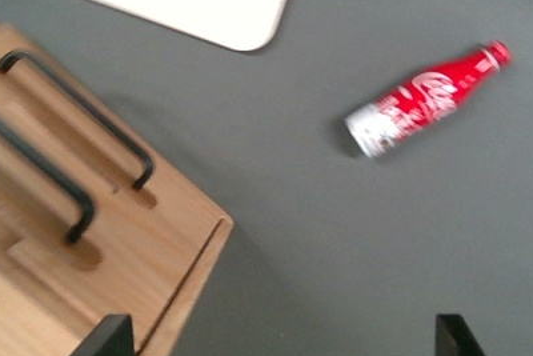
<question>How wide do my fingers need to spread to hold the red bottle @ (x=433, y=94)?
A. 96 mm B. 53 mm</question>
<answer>B.</answer>
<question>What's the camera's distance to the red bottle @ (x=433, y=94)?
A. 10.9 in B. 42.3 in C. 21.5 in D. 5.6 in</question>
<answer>C.</answer>
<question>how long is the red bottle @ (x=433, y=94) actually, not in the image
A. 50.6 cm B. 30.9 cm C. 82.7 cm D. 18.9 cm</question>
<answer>D.</answer>
